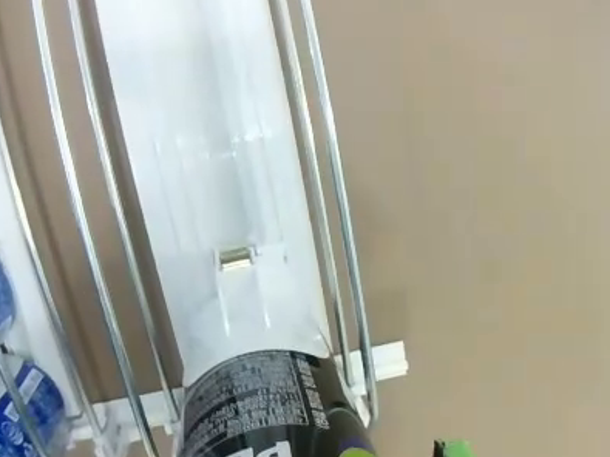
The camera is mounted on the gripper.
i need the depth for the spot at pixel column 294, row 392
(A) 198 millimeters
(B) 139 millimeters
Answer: B
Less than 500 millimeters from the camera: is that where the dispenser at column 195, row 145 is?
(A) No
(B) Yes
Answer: B
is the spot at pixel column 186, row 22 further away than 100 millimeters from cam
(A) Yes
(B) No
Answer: A
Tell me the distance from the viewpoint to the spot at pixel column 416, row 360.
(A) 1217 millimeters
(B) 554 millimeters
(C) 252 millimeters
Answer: C
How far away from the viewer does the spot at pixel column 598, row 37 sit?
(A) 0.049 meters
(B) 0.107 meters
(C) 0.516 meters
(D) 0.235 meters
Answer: D
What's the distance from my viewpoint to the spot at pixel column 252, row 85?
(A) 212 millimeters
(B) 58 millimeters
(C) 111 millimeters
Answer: A
